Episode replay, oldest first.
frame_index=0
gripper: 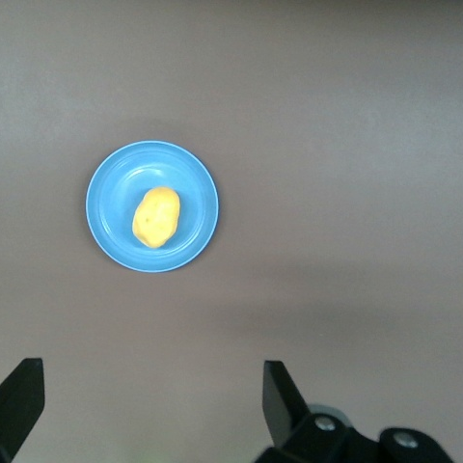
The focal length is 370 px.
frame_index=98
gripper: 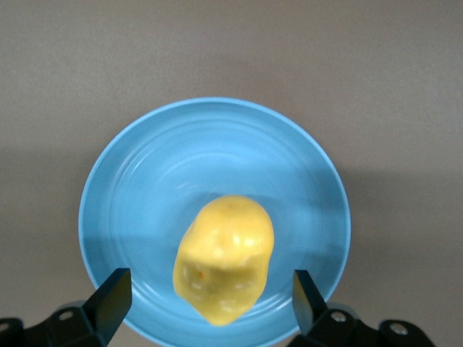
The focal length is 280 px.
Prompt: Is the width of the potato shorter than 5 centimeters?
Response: No.

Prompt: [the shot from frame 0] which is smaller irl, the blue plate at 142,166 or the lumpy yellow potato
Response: The lumpy yellow potato.

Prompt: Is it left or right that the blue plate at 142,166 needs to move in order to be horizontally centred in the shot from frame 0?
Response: Right.

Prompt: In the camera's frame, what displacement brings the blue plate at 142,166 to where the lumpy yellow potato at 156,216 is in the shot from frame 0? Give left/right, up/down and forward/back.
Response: Right by 2.4 centimeters, then down by 7.8 centimeters, then back by 3.1 centimeters.

